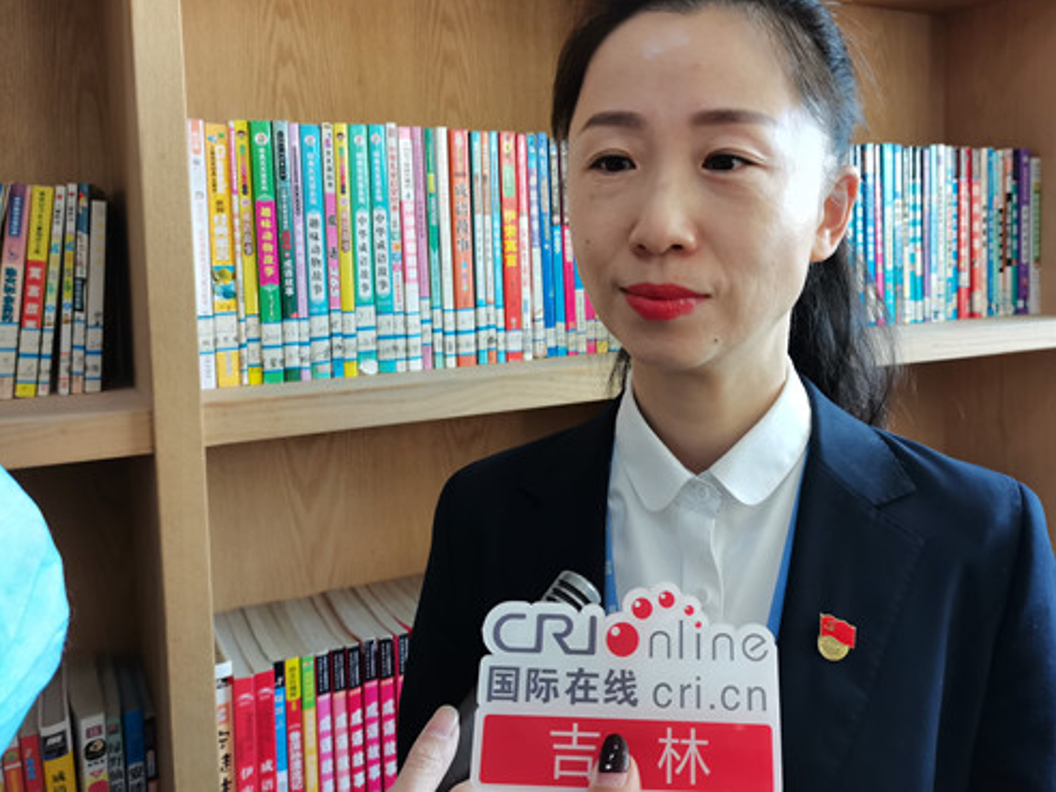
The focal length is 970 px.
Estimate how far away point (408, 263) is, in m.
1.012
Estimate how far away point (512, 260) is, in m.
1.067
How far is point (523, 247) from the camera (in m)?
1.077
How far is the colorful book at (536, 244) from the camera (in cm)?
109.2
